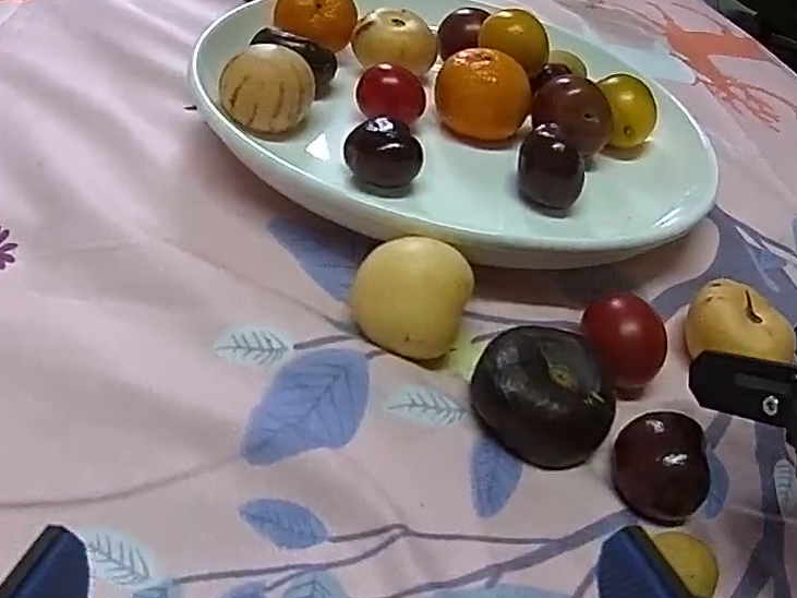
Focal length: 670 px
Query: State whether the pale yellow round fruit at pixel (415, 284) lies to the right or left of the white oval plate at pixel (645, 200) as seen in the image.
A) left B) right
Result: A) left
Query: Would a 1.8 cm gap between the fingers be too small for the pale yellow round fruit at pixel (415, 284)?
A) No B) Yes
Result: B) Yes
